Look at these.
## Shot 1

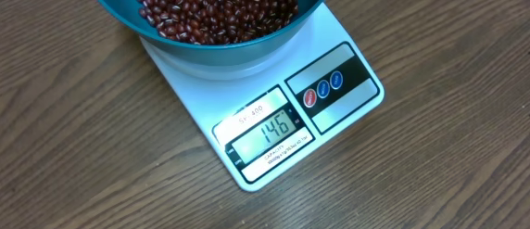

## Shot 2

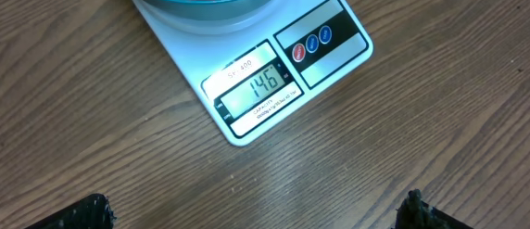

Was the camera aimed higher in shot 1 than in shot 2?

yes

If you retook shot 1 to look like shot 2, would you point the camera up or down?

down

